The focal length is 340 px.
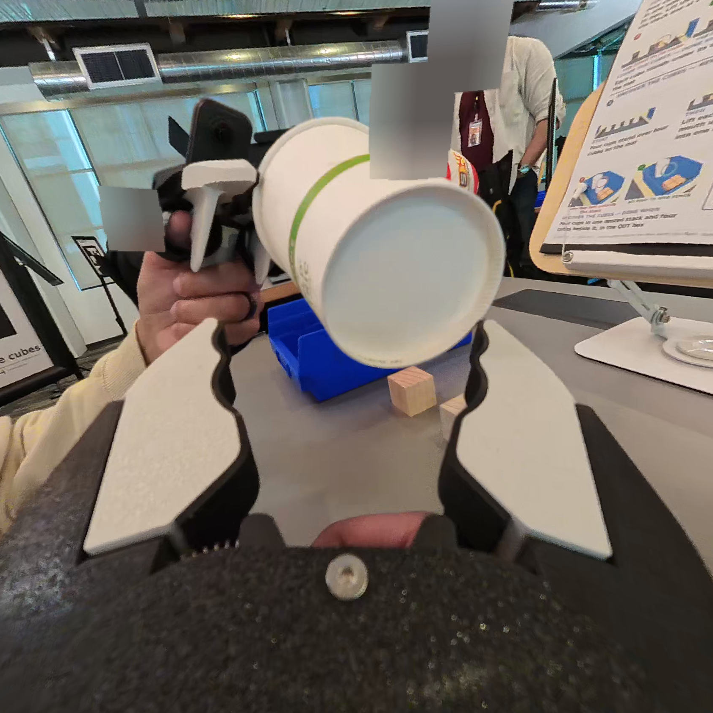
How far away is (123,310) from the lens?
14.588ft

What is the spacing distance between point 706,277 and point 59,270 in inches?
217.97

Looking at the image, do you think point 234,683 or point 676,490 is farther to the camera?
point 676,490

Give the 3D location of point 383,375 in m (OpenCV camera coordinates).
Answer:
(0.037, 0.026, 0.494)

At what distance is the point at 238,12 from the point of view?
269.0 centimetres

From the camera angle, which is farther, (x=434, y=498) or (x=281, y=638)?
(x=434, y=498)

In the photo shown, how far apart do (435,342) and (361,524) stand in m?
0.159

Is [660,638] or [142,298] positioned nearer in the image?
[660,638]

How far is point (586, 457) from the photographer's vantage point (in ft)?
0.241

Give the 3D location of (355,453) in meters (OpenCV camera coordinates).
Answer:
(-0.002, 0.098, 0.354)

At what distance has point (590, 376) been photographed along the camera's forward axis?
1.305ft

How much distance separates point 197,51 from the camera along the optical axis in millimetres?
3506

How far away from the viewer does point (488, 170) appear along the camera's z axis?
4.976ft

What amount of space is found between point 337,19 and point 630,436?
559.4 cm

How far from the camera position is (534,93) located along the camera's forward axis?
139.3cm

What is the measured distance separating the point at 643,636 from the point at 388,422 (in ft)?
1.133

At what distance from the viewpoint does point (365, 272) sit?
0.104 meters

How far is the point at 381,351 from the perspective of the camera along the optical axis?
0.121 m

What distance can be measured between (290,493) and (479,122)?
5.776 feet

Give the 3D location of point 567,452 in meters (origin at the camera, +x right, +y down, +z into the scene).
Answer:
(0.045, 0.020, 0.074)

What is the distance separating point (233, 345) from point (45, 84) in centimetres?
487.8
